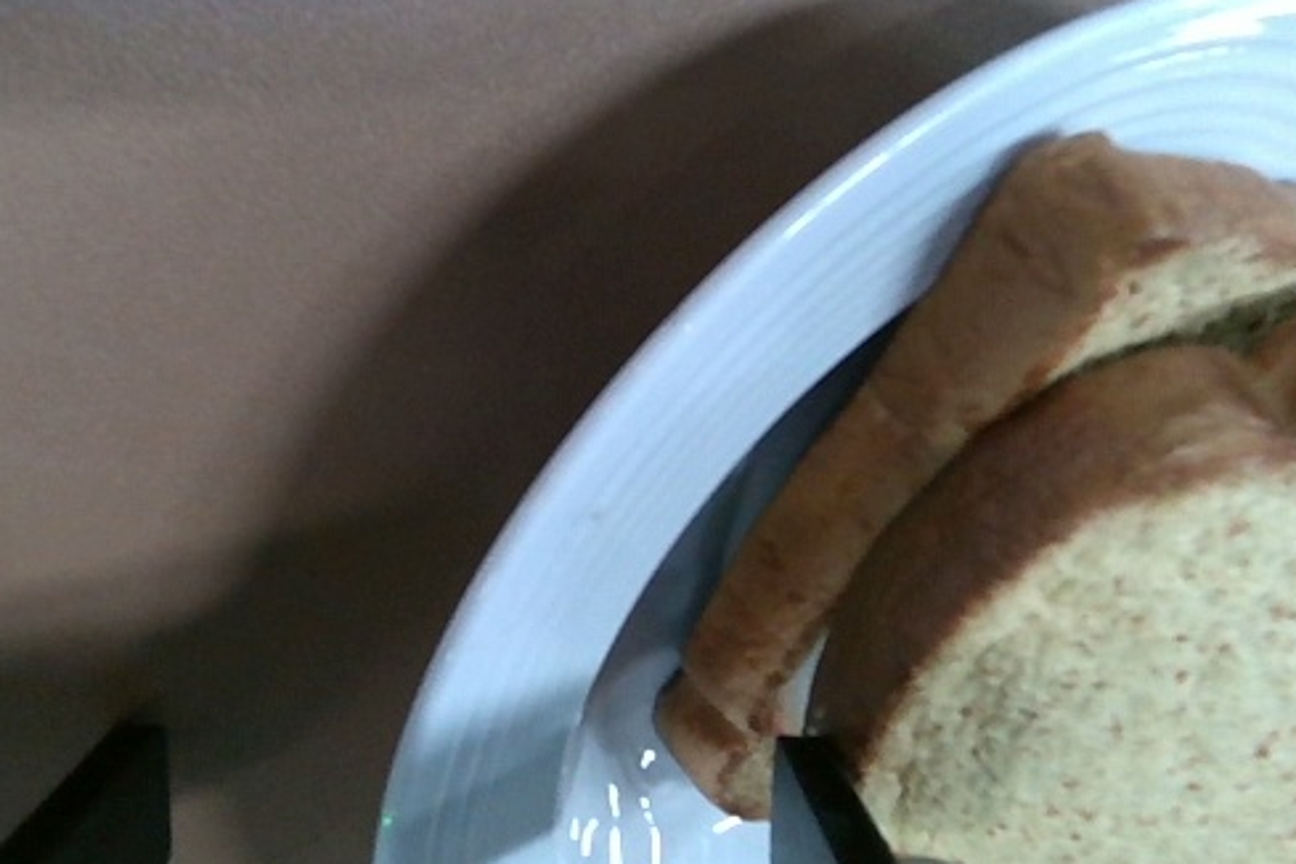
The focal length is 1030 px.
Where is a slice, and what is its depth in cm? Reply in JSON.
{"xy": [1103, 250], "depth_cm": 10.9}
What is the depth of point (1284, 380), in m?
0.120
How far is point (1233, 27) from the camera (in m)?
0.120
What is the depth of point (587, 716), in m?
0.166
